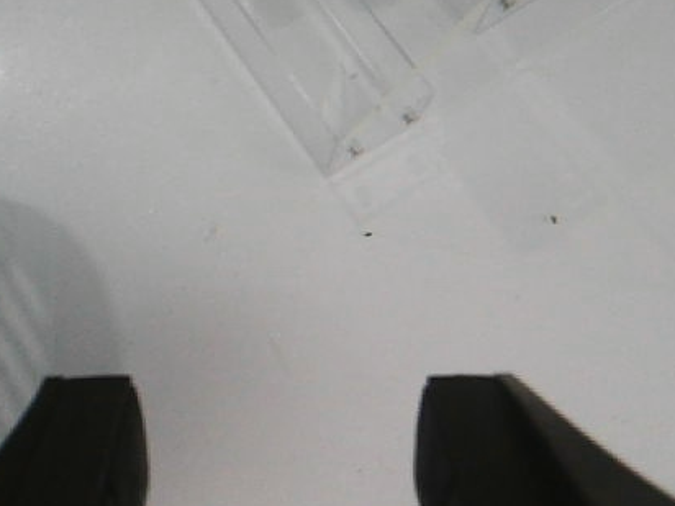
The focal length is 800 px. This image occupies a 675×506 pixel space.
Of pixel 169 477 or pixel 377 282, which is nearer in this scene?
pixel 169 477

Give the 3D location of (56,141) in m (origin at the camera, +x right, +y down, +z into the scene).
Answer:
(-0.129, -0.051, 0.360)

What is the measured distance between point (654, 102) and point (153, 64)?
253mm

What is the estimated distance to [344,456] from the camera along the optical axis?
13.40 inches

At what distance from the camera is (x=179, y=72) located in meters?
0.383

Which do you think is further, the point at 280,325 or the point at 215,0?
the point at 215,0

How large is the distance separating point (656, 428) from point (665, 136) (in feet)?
0.476

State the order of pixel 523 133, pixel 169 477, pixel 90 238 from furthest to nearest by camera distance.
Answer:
pixel 523 133 → pixel 90 238 → pixel 169 477

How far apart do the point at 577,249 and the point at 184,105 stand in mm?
197

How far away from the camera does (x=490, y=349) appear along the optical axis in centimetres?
36.6

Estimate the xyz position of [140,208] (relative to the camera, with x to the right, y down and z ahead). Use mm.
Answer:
(-89, -20, 357)

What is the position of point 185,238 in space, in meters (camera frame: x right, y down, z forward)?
(-0.068, -0.007, 0.357)

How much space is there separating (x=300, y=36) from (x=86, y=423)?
33.0 centimetres

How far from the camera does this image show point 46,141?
359 millimetres

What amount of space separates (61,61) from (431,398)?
1.046 feet

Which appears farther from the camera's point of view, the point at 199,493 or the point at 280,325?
the point at 280,325

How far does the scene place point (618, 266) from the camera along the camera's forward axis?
0.391 m

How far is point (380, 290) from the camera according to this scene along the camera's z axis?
14.41 inches

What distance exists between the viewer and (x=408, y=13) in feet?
1.370

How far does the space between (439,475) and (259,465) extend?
0.241 meters

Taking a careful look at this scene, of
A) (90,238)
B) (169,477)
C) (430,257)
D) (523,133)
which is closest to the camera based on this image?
(169,477)

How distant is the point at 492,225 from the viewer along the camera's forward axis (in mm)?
386

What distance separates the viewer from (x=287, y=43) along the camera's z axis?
399mm
